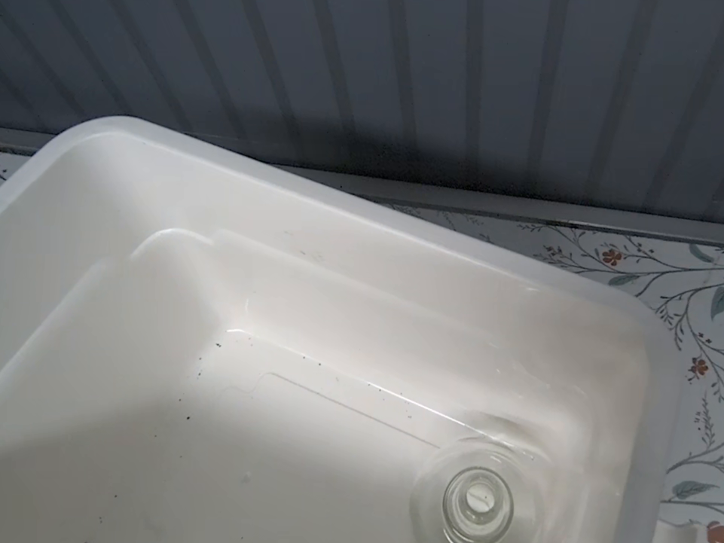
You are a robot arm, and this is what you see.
1. Tell me how far into the scene the tub at pixel (108, 129) sits, measured from the camera. In cm, please.
around 30.4 centimetres
2. If I'm looking through this camera, how far away is the point at (564, 411) in cm?
around 29.1 centimetres
3. Where along the depth axis is the flask at pixel (481, 506), counting from the camera in cm?
around 32.1 centimetres
4. How far into the scene is the point at (342, 489), counting from the camera in cm?
around 34.7 centimetres
5. Range to the point at (218, 309) in cm?
around 41.5 centimetres
6. Could you check which is nearer to the camera, the point at (719, 66) or the point at (679, 534)?
the point at (679, 534)
7. Is the point at (713, 164) less than 23 centimetres away from where the picture was taken? True or false?
false
